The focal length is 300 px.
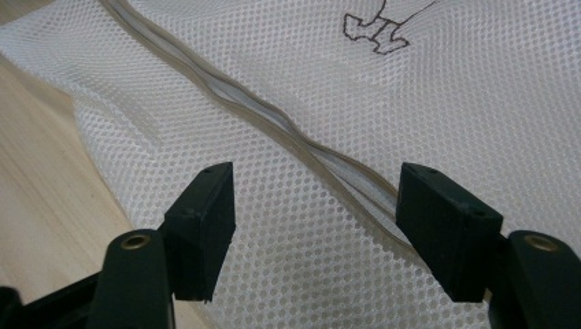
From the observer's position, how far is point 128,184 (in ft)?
0.459

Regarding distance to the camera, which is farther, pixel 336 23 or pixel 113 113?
pixel 336 23

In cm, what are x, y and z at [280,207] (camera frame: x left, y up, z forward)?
(0.4, -1.9, 13.2)

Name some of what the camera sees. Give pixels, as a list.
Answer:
- mesh bag (424,88)

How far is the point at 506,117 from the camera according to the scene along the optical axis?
0.488ft

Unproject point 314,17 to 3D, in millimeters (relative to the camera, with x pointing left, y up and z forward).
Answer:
(-15, 92, 186)

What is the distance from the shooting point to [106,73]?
0.572ft

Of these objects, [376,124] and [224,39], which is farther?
[224,39]

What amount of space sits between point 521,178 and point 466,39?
0.089 meters

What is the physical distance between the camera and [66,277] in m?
0.129

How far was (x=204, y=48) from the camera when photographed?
0.574 feet

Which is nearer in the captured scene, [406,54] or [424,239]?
[424,239]

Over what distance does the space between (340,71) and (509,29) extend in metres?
0.101

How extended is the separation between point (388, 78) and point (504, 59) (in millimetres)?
65

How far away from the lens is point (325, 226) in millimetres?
128

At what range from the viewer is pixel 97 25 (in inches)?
7.68

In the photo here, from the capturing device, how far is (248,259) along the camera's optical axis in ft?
0.403

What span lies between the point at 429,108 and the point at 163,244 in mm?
142
